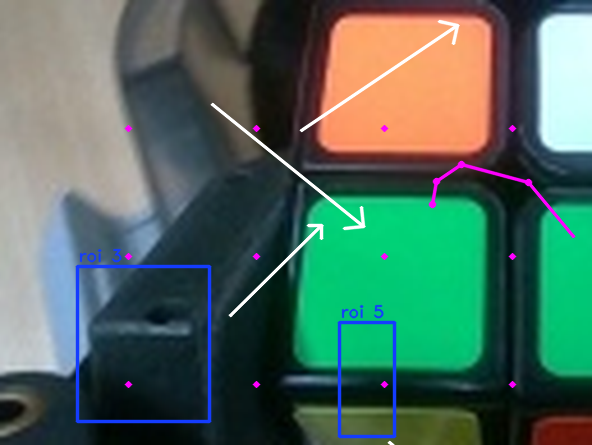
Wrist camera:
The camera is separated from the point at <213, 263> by 7.7 centimeters.
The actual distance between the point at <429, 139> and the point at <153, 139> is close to 8.4 centimeters.
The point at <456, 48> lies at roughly 8.8 centimeters from the camera.
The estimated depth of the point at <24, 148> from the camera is 33.0 centimeters.
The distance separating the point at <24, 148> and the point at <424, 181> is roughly 26.4 centimeters.
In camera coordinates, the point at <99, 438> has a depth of 7.3 centimeters.
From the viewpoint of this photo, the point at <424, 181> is 8.3 centimeters away.
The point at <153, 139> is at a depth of 16.1 centimeters.
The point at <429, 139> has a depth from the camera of 8.4 centimeters.
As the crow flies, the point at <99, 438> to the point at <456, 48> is 4.3 centimeters.
